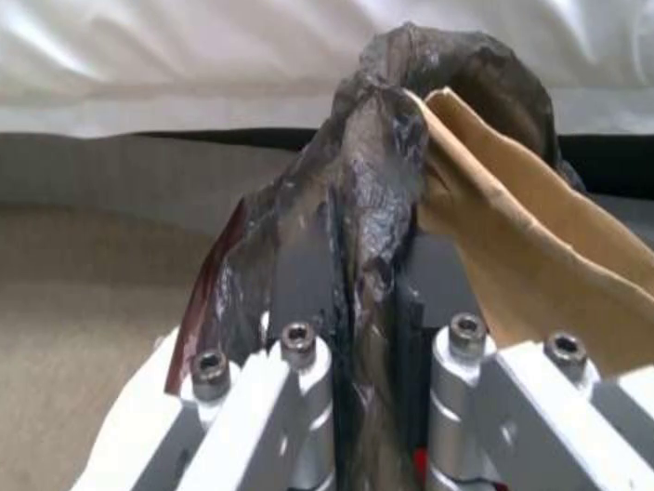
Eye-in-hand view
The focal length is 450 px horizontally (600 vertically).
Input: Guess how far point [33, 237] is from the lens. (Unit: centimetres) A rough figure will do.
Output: Depth: 71 centimetres.
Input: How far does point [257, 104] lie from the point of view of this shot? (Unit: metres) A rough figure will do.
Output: The camera is 0.46 metres from point [257, 104].
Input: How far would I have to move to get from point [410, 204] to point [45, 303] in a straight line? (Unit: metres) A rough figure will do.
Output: 0.68 metres
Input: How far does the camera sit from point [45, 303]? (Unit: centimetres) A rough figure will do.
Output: Somewhere near 65 centimetres.
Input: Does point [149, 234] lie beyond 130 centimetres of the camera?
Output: nope
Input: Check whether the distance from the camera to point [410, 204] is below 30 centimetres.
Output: yep
